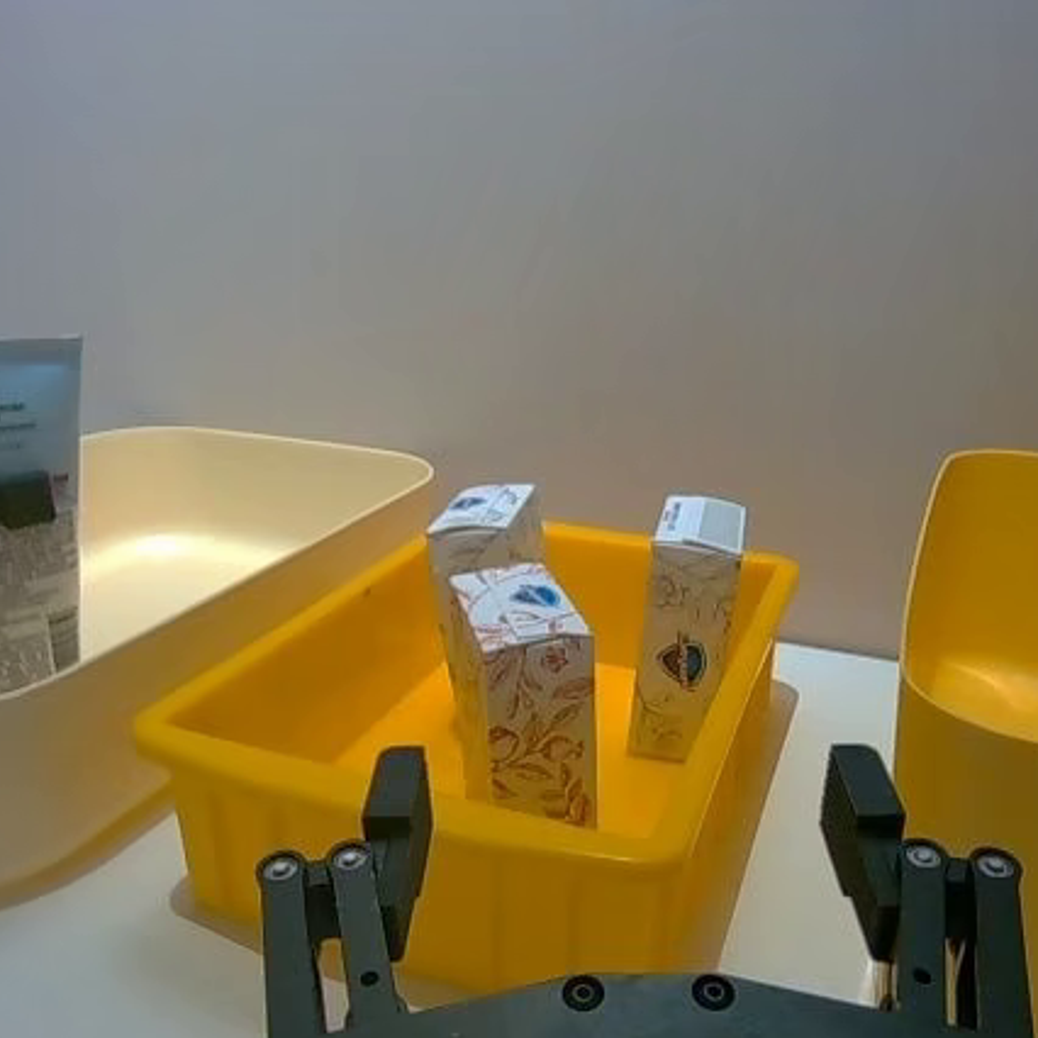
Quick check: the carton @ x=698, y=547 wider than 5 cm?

No

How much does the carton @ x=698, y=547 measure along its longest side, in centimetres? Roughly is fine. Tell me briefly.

My estimate is 11 cm.

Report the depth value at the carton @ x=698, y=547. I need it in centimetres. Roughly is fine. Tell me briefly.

About 37 cm from the camera.

